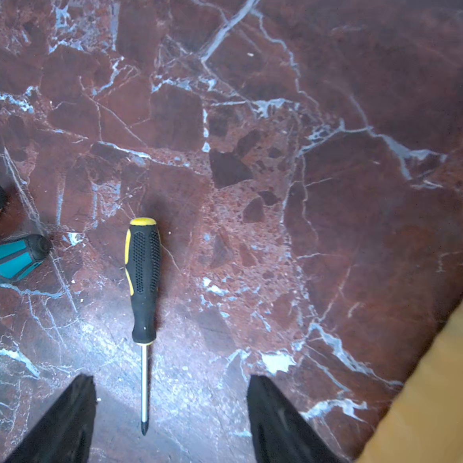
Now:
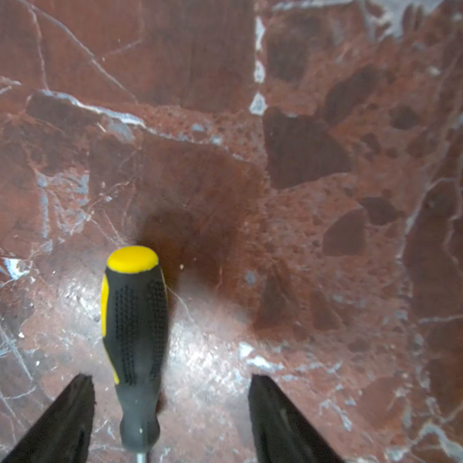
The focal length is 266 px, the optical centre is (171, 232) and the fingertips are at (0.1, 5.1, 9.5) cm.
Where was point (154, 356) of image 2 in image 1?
[153, 274]
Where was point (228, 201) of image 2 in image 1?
[193, 195]
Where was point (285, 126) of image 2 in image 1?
[219, 157]
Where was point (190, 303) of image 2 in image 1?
[174, 254]
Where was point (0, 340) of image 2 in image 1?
[59, 286]
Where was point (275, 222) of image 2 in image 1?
[218, 206]
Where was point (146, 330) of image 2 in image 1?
[149, 257]
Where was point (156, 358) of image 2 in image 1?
[154, 277]
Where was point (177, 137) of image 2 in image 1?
[167, 163]
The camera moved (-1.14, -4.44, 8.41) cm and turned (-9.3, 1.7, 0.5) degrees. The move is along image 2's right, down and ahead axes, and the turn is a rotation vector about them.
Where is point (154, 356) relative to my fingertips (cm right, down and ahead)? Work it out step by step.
Same point in image 1: (153, 274)
Lens distortion: small
Without the rotation = (153, 274) rotated by (9.3, -1.7, -0.5) degrees = (145, 231)
Disparity in y = 231 - 356 = -125 px
Pixels from centre = 231 - 232 = -1 px
Depth = (focal length * move down - pixels from centre * move ahead) / disparity = (266 * (-4.44) - (-1) * 8.41) / (-125) = (-1181.04 - (-8.41)) / (-125) = -1172.63 / (-125) = 9.4 cm
Right of the camera: about -0.6 cm
Down from the camera: about 4.0 cm
Offset = (right, down, depth) - fingertips = (-0.6, 4.0, 9.4) - (0.1, 5.1, 9.5) = (-0.7, -1.1, -0.1) cm
Would the fingertips close on that exact spot? yes
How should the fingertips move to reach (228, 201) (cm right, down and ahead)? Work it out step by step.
Same point in image 1: (193, 195)
Lens distortion: small
Without the rotation = (193, 195) rotated by (9.3, -1.7, -0.5) degrees = (185, 150)
Disparity in y = 150 - 201 = -51 px
Pixels from centre = 150 - 232 = -82 px
Depth = (focal length * move down - pixels from centre * move ahead) / disparity = (266 * (-4.44) - (-82) * 8.41) / (-51) = (-1181.04 - (-689.62)) / (-51) = -491.42 / (-51) = 9.6 cm
Right of the camera = (x - centre x) * depth / focal length = (228 - 171) * 9.6 / 266 = 2.1 cm
Down from the camera = (y - centre y) * depth / focal length = (201 - 232) * 9.6 / 266 = -1.1 cm
Offset = (right, down, depth) - fingertips = (2.1, -1.1, 9.6) - (0.1, 5.1, 9.5) = (2.0, -6.2, 0.1) cm
Would the fingertips close on that exact spot? no
